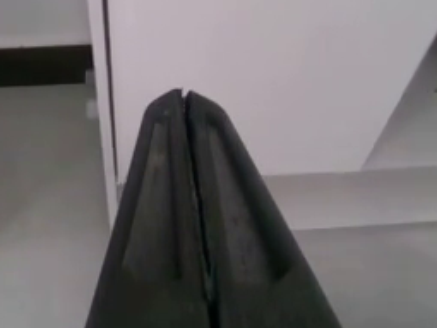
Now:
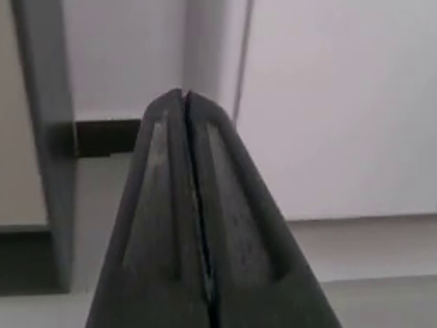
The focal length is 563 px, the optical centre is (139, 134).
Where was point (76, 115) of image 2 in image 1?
out of view
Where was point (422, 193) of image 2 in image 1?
[347, 149]
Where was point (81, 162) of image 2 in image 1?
out of view
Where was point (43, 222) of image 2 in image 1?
out of view
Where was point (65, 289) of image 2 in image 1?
out of view
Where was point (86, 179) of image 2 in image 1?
out of view
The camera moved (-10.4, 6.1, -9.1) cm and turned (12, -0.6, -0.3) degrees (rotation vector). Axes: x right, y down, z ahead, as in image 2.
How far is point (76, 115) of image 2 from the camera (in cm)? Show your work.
Match in image 1: out of view, so can't triangulate
Estimated depth ≈ 82.0 cm
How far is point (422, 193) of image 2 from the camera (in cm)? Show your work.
Match in image 1: (347, 149)
Lens distortion: small
With the camera's turn undone = (347, 149) rotated by (-12, 0.6, 0.3) degrees = (359, 271)
Parallax in y = 271 - 193 = 78 px
Pixels from centre = 271 - 134 = 137 px
Depth = (focal length * move down - pixels from centre * move ahead) / parallax = (563 * 6.1 - 137 * (-9.1)) / 78 = (3434.3 - (-1246.7)) / 78 = 4681 / 78 = 60.0 cm
